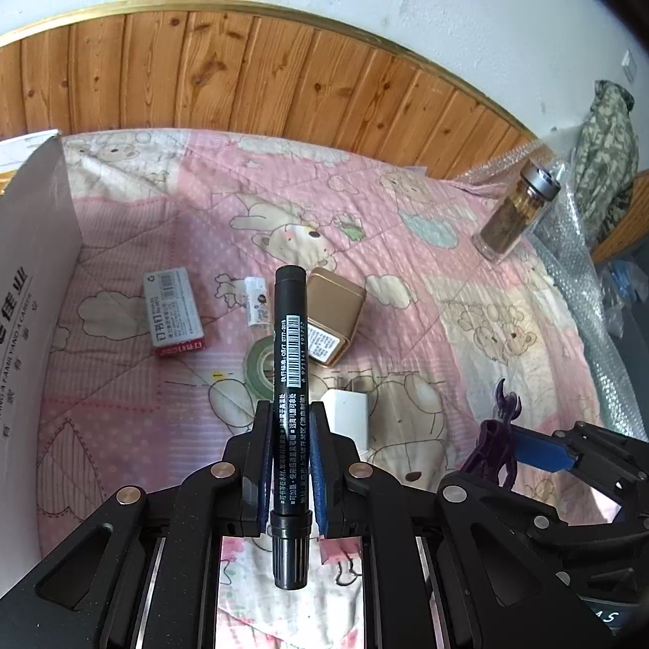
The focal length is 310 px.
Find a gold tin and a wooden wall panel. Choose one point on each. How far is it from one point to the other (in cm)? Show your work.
Gold tin: pixel (335, 320), depth ≈ 20.8 cm
Wooden wall panel: pixel (242, 75), depth ≈ 33.9 cm
Offset across the image ≈ 38.5 cm
Depth offset = 33.9 - 20.8 = 13.1 cm
Straight-line distance = √(offset across the image² + depth offset²) = √(38.5² + 13.1²) = 40.7 cm
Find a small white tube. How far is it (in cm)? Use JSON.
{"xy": [256, 301], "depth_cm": 24.4}
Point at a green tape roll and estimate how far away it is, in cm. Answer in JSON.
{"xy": [260, 367], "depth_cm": 20.9}
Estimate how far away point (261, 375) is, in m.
0.207
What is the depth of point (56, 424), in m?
0.158
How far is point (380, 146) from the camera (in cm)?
48.1
